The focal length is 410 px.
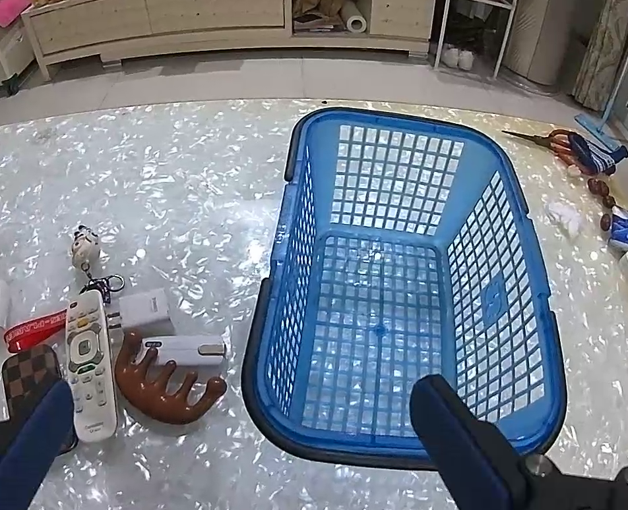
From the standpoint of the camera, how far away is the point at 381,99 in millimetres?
1418

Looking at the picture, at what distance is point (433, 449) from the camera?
9.7cm

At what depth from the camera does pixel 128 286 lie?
0.38m

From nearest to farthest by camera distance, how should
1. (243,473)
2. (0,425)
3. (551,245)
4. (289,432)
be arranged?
(0,425)
(289,432)
(243,473)
(551,245)

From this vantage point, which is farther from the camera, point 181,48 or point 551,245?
point 181,48

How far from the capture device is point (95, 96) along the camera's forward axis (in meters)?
1.39

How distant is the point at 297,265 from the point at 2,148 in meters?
0.57

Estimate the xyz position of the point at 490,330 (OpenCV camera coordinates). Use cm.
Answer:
(14.3, 5.8, 30.1)

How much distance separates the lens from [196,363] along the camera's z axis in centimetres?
32.0

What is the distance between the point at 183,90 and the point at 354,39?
75.9cm

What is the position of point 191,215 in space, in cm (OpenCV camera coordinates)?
(-13.5, -4.4, 43.6)

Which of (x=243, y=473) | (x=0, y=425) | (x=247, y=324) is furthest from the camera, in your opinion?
(x=247, y=324)

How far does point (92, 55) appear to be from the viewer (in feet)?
4.76

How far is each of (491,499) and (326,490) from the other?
24.9 centimetres

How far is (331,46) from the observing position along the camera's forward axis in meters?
1.59

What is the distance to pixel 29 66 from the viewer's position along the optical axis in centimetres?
157.5

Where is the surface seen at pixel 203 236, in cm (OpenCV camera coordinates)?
(-11.7, -1.9, 41.9)

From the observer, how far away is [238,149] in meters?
0.51

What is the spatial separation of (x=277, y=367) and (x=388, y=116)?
0.758 feet

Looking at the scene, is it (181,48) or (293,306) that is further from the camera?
(181,48)

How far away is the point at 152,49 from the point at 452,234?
161.0cm

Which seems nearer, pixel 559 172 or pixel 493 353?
pixel 493 353

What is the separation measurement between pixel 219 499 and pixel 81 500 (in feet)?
0.39
